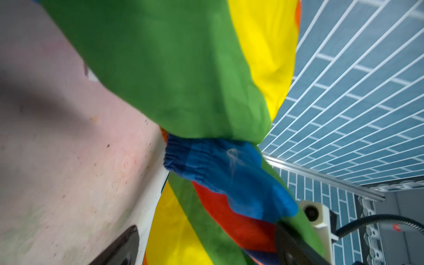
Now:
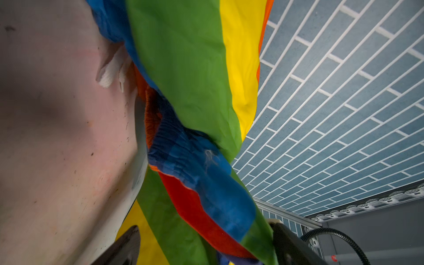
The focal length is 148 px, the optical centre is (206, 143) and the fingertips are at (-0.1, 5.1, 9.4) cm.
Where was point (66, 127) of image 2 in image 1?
[69, 130]
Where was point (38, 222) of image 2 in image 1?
[74, 209]
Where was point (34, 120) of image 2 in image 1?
[27, 133]
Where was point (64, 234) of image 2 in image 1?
[104, 210]
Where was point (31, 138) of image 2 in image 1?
[33, 149]
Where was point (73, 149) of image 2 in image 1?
[85, 147]
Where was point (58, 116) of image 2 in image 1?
[55, 122]
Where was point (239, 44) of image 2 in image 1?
out of view
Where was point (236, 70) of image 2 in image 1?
[254, 27]
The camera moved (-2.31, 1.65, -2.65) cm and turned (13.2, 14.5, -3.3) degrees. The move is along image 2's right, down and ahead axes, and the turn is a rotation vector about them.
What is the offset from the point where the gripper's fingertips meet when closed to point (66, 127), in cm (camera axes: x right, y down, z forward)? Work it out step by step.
In image 1: (69, 130)
Lens distortion: small
Without the rotation = (69, 130) rotated by (-13.2, -14.5, 3.3) degrees = (-24, 154)
Shift in x = -24 − 66 = -90 px
Pixels from centre = -24 − 206 = -230 px
Depth = (focal length × move right − pixels from centre × move ahead) ÷ shift = (148 × (-2.31) − (-230) × (-2.65)) ÷ (-90) = (-341.88 − 609.5) ÷ (-90) = -951.38 ÷ (-90) = 10.6 cm
Right of the camera = (x − centre x) × depth ÷ focal length = (66 − 206) × 10.6 ÷ 148 = -10.0 cm
Down from the camera = (y − centre y) × depth ÷ focal length = (127 − 143) × 10.6 ÷ 148 = -1.1 cm
Offset = (right, down, depth) − fingertips = (-10.0, -1.1, 10.6) − (-0.1, 5.1, 9.4) = (-9.9, -6.2, 1.2) cm
Between the fingers? no
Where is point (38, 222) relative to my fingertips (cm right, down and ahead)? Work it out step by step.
In image 1: (74, 209)
Lens distortion: small
Without the rotation = (74, 209) rotated by (-13.2, -14.5, 3.3) degrees = (-62, 280)
Shift in x = -62 − 38 = -100 px
Pixels from centre = -62 − 206 = -268 px
Depth = (focal length × move right − pixels from centre × move ahead) ÷ shift = (148 × (-2.31) − (-268) × (-2.65)) ÷ (-100) = (-341.88 − 710.2) ÷ (-100) = -1052.08 ÷ (-100) = 10.5 cm
Right of the camera ≈ -12.0 cm
Down from the camera ≈ 5.2 cm
Offset = (right, down, depth) − fingertips = (-12.0, 5.2, 10.5) − (-0.1, 5.1, 9.4) = (-11.9, 0.1, 1.1) cm
Between the fingers? no
